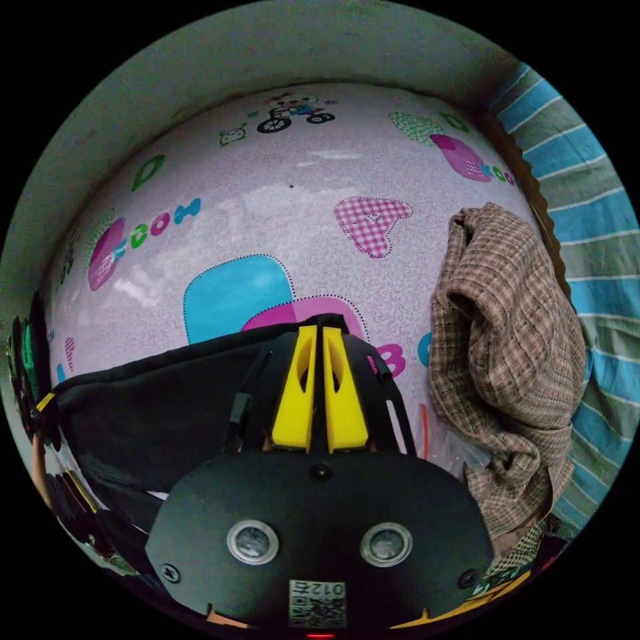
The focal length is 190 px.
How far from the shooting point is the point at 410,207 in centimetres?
18.9

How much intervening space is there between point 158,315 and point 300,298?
18.2 centimetres

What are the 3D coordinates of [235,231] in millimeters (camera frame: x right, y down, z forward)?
(-96, -107, 184)

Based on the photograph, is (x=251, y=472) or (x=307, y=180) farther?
(x=307, y=180)

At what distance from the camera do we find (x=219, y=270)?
0.182m

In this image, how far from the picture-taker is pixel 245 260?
0.184 m

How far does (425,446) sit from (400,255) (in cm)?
21.9

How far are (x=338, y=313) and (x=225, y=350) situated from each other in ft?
0.412

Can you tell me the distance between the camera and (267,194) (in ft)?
0.607

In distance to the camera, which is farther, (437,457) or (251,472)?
(437,457)

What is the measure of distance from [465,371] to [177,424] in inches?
13.87

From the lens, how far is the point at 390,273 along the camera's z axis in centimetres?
18.8

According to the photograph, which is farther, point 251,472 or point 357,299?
point 357,299

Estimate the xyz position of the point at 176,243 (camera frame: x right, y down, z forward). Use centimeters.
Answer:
(-18.3, -10.5, 18.1)

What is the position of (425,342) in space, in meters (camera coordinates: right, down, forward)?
(0.117, 0.018, 0.188)

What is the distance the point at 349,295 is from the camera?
0.186 meters

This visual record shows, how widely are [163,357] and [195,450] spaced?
0.426 ft

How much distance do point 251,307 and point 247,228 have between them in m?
0.091

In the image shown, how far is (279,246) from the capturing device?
0.606 ft

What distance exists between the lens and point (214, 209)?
0.183 m

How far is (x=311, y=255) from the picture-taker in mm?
186
